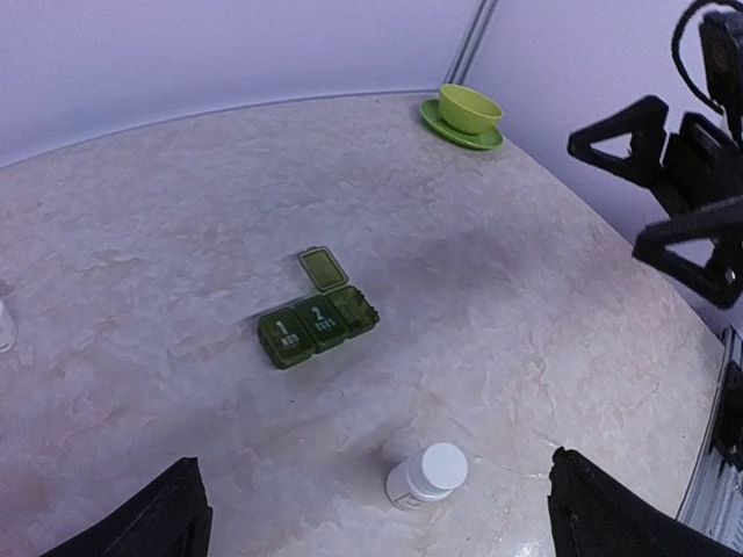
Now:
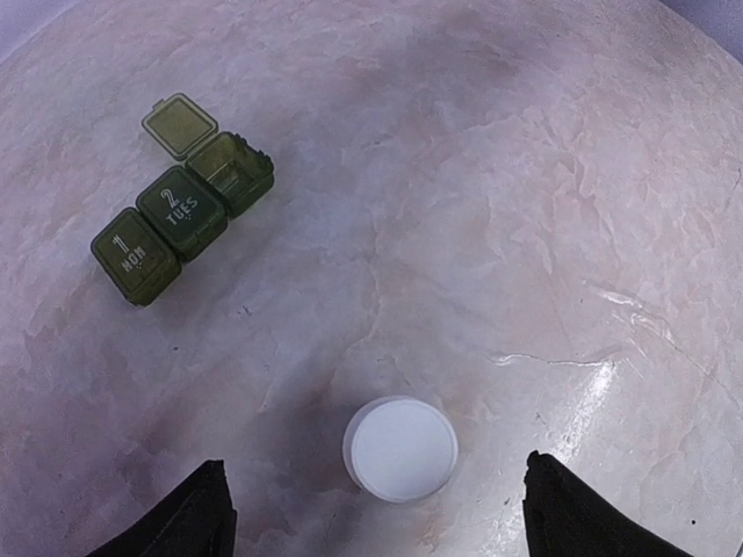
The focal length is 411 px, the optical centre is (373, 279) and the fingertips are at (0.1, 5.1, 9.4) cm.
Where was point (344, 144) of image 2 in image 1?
[412, 317]
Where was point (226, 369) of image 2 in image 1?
[323, 422]
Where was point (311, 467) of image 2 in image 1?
[362, 490]
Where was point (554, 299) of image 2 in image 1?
[512, 436]
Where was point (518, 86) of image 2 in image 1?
[519, 307]
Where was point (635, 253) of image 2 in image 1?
[566, 422]
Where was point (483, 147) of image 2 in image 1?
[489, 342]
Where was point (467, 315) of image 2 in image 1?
[463, 431]
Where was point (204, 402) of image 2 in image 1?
[305, 437]
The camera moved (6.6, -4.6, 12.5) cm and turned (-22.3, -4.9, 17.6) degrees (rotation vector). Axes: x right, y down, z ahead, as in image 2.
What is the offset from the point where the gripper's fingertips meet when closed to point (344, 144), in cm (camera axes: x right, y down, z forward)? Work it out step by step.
In image 1: (412, 317)
Lens distortion: small
Corrected for the turn = (412, 317) rotated by (22.3, 4.9, -17.6) degrees = (435, 135)
Disparity in x = 435 - 344 = 91 px
Pixels from centre = 435 - 373 = 62 px
Depth = (focal length × move right - pixels from centre × move ahead) / disparity = (411 × 6.6 - 62 × 12.5) / 91 = (2712.6 - 775) / 91 = 1937.6 / 91 = 21.3 cm
Right of the camera ≈ -1.6 cm
Down from the camera ≈ -7.3 cm
From the fingertips = (right, down, depth) - fingertips = (-1.6, -7.3, 21.3) - (0.1, 5.1, 9.4) = (-1.7, -12.4, 11.9) cm
Between the fingers? no
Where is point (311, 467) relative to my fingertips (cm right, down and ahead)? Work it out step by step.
In image 1: (362, 490)
Lens distortion: too large to triangulate
Estimated depth ≈ 15.0 cm
Right of the camera ≈ -2.4 cm
Down from the camera ≈ 7.4 cm
From the fingertips = (right, down, depth) - fingertips = (-2.4, 7.4, 15.0) - (0.1, 5.1, 9.4) = (-2.5, 2.3, 5.6) cm
Between the fingers? no
